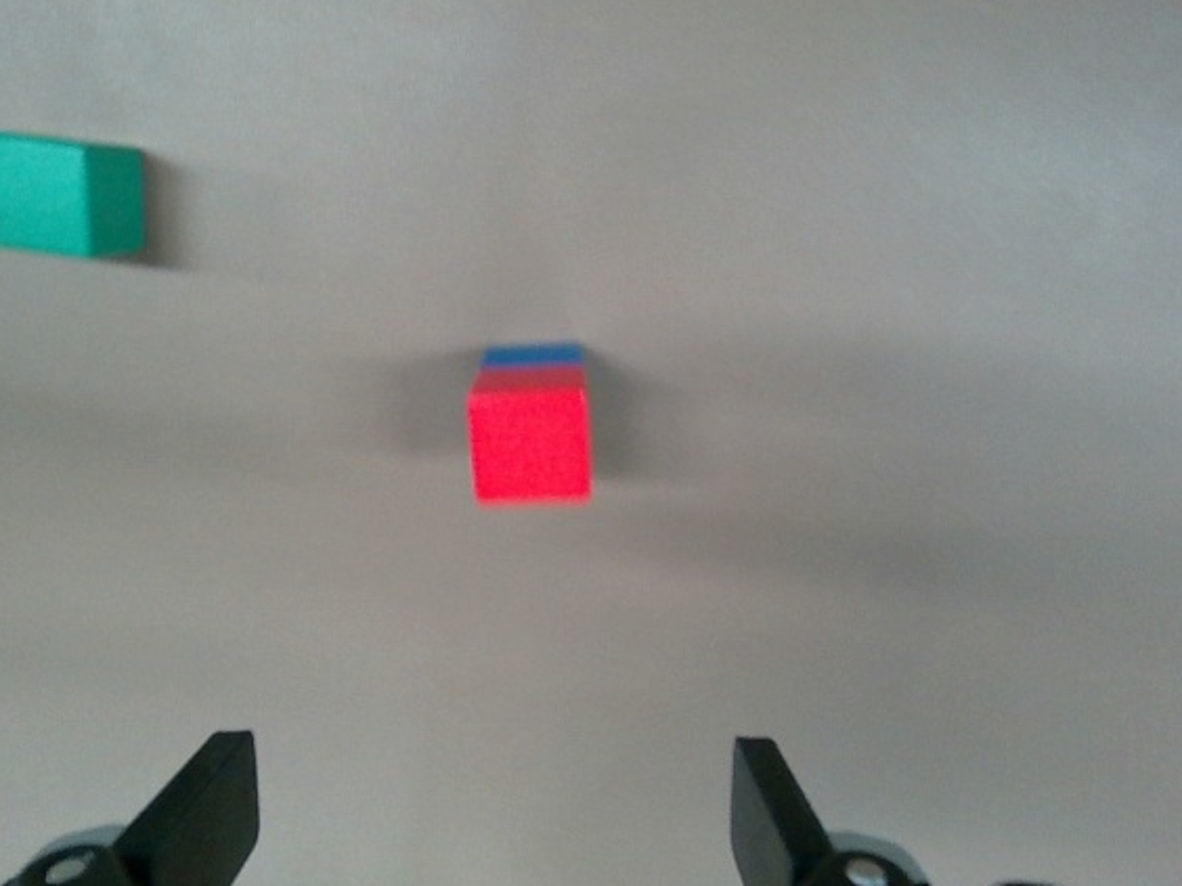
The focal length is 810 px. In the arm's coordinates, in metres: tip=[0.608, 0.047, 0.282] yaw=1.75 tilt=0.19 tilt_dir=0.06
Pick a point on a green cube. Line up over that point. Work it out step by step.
Green cube: pixel (59, 191)
Spot straight below the gripper: (535, 470)
Gap right in the image ~ -0.205 m
Gap up in the image ~ 0.113 m
Image right, in the arm's axes = (cos(yaw), sin(yaw)) = (cos(1.75), sin(1.75)) = (-0.178, 0.984)
Image up, in the arm's axes = (-sin(yaw), cos(yaw)) = (-0.984, -0.178)
Move = gap right * image right + gap up * image up = -0.205 * (-0.178, 0.984) + 0.113 * (-0.984, -0.178) = (-0.075, -0.222) m
Goal = tip + move = (0.608, 0.047) + (-0.075, -0.222) = (0.533, -0.175) m
Distance to move = sqrt((-0.075)**2 + (-0.222)**2) = 0.234 m
Lined up already (within 0.02 m)? 0.234 >= 0.02, so no
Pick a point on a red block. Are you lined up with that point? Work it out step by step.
Red block: pixel (533, 438)
Spot straight below the gripper: (535, 470)
Gap right in the image ~ -0.001 m
Gap up in the image ~ 0.013 m
Image right, in the arm's axes = (cos(yaw), sin(yaw)) = (cos(1.75), sin(1.75)) = (-0.178, 0.984)
Image up, in the arm's axes = (-sin(yaw), cos(yaw)) = (-0.984, -0.178)
Move = gap right * image right + gap up * image up = -0.001 * (-0.178, 0.984) + 0.013 * (-0.984, -0.178) = (-0.013, -0.003) m
Goal = tip + move = (0.608, 0.047) + (-0.013, -0.003) = (0.595, 0.044) m
Distance to move = sqrt((-0.013)**2 + (-0.003)**2) = 0.013 m
Lined up (within 0.02 m)? 0.013 < 0.02, so yes
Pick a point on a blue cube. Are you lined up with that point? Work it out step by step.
Blue cube: pixel (533, 352)
Spot straight below the gripper: (535, 470)
Gap right in the image ~ -0.003 m
Gap up in the image ~ 0.034 m
Image right, in the arm's axes = (cos(yaw), sin(yaw)) = (cos(1.75), sin(1.75)) = (-0.178, 0.984)
Image up, in the arm's axes = (-sin(yaw), cos(yaw)) = (-0.984, -0.178)
Move = gap right * image right + gap up * image up = -0.003 * (-0.178, 0.984) + 0.034 * (-0.984, -0.178) = (-0.033, -0.009) m
Goal = tip + move = (0.608, 0.047) + (-0.033, -0.009) = (0.575, 0.038) m
Distance to move = sqrt((-0.033)**2 + (-0.009)**2) = 0.034 m
Lined up (within 0.02 m)? 0.034 >= 0.02, so no
